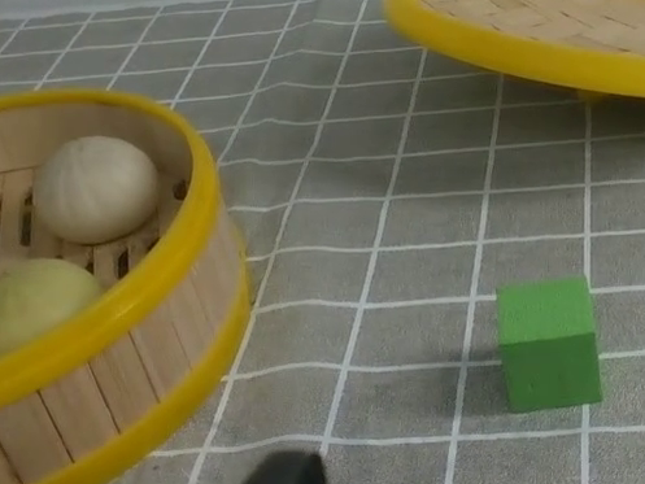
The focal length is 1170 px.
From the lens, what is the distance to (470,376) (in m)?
0.45

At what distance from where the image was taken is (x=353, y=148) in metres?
0.61

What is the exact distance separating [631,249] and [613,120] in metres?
0.11

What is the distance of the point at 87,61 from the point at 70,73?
1.3 centimetres

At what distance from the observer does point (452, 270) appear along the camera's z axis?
1.658 feet

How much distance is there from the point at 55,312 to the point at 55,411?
0.119 feet

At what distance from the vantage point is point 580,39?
61.3 cm

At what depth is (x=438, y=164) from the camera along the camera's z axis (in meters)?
0.58

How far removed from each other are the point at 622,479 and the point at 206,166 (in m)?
0.21

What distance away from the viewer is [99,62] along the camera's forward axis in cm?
75.9

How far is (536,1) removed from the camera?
2.150 ft

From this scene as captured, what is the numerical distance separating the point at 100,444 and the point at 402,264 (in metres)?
0.15

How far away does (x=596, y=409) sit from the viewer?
16.49 inches

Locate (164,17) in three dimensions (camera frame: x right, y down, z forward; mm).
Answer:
(-103, -148, 796)

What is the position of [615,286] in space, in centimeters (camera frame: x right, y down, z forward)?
(12.0, 1.8, 47.1)

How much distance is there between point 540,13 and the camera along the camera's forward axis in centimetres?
64.1

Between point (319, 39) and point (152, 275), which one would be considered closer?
point (152, 275)

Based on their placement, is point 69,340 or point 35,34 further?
point 35,34

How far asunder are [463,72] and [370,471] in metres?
0.29

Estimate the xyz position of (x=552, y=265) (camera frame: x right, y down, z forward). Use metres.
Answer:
(0.097, 0.010, 0.492)

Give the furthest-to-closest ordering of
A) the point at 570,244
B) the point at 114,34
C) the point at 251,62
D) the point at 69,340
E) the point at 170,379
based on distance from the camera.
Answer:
the point at 114,34
the point at 251,62
the point at 570,244
the point at 170,379
the point at 69,340

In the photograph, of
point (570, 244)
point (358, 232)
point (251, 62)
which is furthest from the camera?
point (251, 62)

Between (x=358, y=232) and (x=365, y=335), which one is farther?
(x=358, y=232)
